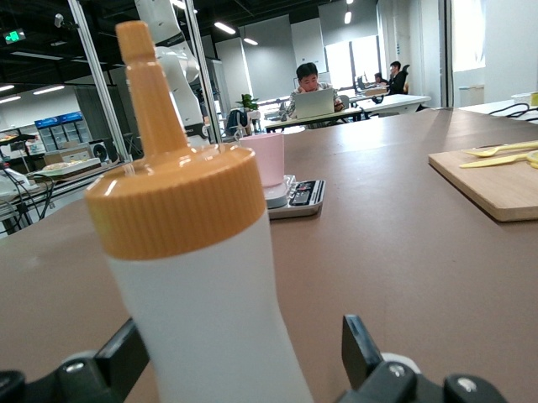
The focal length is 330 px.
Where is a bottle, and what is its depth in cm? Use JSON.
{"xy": [203, 286], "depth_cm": 9.0}
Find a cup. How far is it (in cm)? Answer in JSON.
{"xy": [265, 159], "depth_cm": 53.1}
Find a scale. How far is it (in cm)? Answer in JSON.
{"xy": [294, 196], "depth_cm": 53.4}
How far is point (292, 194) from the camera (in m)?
0.54
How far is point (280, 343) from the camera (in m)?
0.12
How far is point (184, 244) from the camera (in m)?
0.09
